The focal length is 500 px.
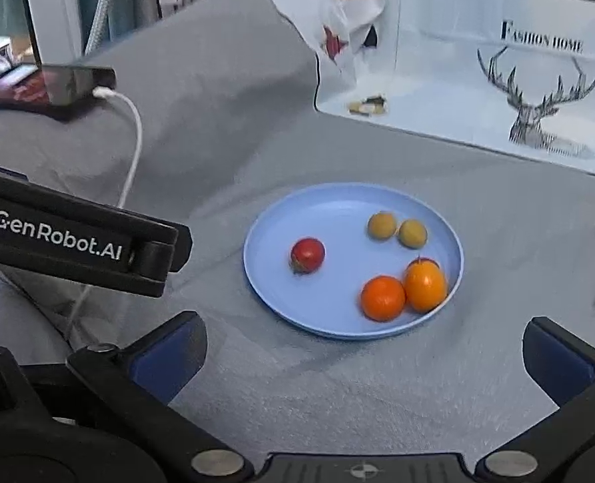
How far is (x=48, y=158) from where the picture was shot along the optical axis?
0.361 m

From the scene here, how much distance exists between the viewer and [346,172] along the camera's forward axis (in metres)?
0.571

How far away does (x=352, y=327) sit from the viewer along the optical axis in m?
0.400

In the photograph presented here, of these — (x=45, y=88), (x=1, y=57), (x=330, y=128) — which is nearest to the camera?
(x=45, y=88)

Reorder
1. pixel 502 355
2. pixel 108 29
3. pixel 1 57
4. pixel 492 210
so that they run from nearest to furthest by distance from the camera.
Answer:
1. pixel 502 355
2. pixel 492 210
3. pixel 108 29
4. pixel 1 57

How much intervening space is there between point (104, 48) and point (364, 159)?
1.086 ft

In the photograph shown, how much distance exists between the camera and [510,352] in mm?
369

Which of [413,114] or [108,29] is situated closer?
[413,114]

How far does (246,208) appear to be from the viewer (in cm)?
51.8

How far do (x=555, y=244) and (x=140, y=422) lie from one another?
48.2 centimetres

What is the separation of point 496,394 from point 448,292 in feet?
0.334

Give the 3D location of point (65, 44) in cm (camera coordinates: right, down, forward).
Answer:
(-58.3, -46.2, 105.8)

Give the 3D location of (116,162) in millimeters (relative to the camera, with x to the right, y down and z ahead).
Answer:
(-156, -64, 402)

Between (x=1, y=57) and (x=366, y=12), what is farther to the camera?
(x=1, y=57)

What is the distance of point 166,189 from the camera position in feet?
1.523

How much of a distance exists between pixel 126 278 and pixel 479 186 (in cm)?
47.9

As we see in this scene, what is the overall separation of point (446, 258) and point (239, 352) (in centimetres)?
20.3

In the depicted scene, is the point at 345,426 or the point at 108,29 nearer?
the point at 345,426

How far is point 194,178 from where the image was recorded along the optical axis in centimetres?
49.4

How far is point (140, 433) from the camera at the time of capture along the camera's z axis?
0.068 m

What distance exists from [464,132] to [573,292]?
0.299 m

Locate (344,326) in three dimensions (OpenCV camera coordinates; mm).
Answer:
(37, 69, 401)

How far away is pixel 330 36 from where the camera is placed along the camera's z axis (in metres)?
0.669
